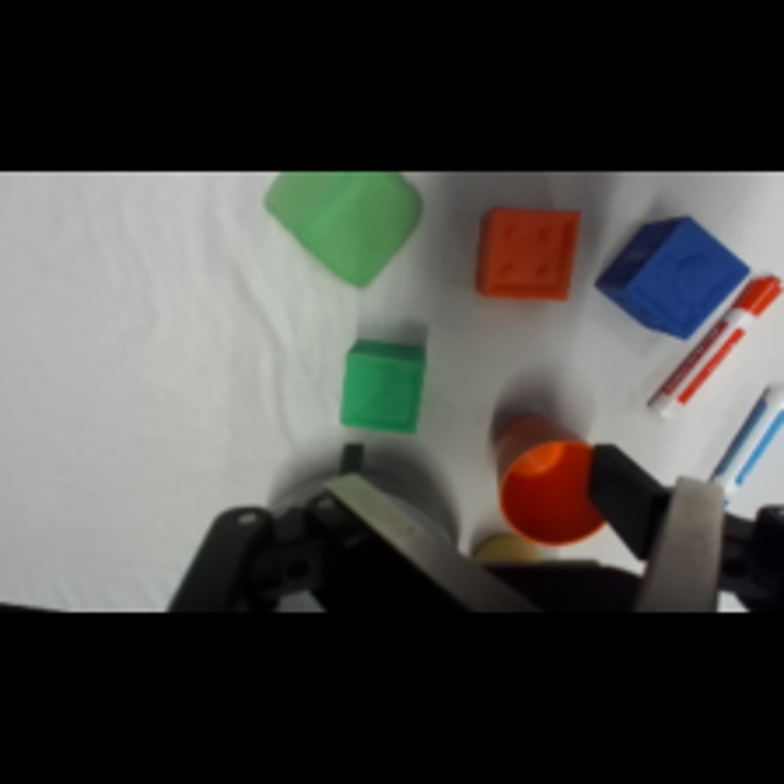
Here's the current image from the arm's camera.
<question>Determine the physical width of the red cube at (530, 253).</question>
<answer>Roughly 5.8 centimeters.</answer>
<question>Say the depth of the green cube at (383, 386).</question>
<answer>30.3 centimeters from the camera.</answer>
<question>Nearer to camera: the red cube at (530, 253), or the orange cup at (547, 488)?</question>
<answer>Looks like the red cube.</answer>
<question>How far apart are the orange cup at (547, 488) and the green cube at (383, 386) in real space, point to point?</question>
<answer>Straight line: 17.2 centimeters.</answer>
